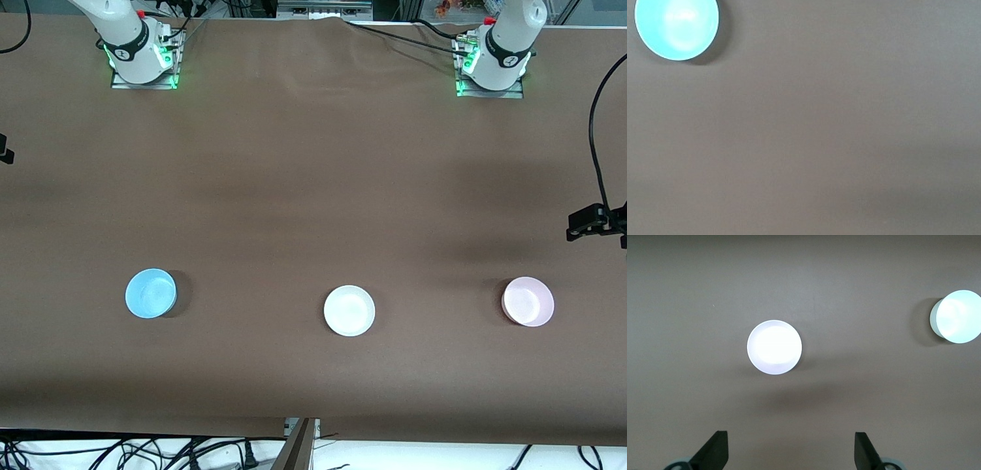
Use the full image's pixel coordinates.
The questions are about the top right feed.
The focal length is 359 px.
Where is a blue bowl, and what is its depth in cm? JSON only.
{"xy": [676, 16], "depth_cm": 53.7}
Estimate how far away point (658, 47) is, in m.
0.530
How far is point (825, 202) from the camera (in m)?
0.590
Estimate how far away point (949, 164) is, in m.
0.563
